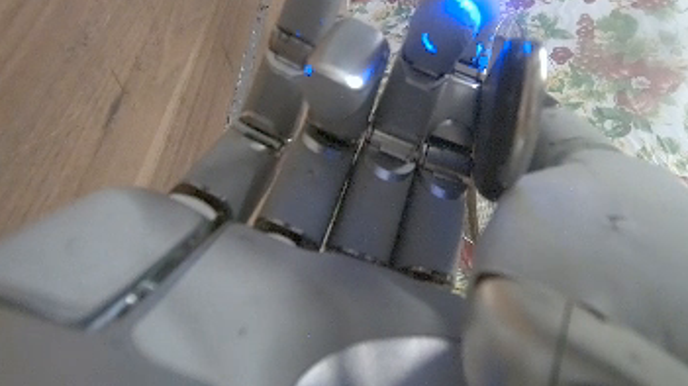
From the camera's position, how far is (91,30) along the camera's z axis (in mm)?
266

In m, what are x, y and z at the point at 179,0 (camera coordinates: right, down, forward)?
(-0.127, -0.142, 0.359)

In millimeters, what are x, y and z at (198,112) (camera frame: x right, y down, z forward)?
(-114, -62, 376)

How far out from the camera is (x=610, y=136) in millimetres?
628

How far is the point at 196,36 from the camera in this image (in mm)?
381

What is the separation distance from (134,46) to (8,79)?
9.6 centimetres

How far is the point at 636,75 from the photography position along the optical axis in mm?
676

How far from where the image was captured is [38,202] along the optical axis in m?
0.229

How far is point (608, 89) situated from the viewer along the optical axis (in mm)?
674

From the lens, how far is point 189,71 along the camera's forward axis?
0.366 meters

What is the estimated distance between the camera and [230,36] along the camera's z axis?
447 millimetres

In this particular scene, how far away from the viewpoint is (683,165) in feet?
1.888

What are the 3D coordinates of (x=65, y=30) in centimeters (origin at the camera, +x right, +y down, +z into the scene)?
(-14.2, -8.0, 24.8)
